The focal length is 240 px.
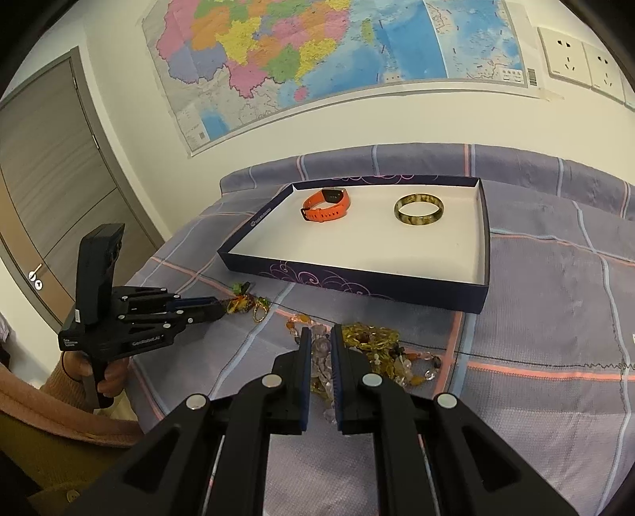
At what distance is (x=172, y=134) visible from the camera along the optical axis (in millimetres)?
643

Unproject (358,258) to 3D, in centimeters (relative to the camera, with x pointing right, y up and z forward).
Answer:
(4.0, 1.6, 24.5)

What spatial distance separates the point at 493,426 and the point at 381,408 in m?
0.10

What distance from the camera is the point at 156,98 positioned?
53.6 cm

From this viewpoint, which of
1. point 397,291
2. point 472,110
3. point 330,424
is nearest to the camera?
point 330,424

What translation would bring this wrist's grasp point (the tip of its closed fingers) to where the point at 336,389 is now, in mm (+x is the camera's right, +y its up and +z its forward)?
(5, -5, -49)

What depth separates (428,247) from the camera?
0.22m

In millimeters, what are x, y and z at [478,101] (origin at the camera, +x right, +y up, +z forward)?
(241, 263, 239)

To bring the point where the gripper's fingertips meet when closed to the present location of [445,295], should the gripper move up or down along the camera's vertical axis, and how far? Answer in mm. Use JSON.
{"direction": "up", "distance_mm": 22}

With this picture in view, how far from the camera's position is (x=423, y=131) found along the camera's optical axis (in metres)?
0.33

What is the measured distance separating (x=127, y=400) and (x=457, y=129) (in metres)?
0.59

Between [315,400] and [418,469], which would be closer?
[418,469]

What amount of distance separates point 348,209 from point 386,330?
0.20 m

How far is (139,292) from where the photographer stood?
8.37 inches

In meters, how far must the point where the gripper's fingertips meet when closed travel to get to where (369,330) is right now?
0.06

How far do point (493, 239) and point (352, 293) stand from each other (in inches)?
6.26

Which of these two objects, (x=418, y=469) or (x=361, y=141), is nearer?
(x=418, y=469)

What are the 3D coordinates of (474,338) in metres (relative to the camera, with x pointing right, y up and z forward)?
(0.111, -0.045, 0.144)

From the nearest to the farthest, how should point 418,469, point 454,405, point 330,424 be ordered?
1. point 418,469
2. point 454,405
3. point 330,424

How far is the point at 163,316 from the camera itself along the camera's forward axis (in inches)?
7.27

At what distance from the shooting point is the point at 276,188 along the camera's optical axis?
1.547 ft

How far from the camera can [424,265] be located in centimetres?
21.0

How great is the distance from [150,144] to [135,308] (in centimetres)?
98.2

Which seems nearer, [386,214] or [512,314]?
[512,314]

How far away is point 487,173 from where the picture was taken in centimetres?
29.2

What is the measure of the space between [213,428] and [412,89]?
44.9cm

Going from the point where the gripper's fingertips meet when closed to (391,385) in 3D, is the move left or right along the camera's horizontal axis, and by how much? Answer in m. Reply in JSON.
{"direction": "right", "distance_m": 0.024}
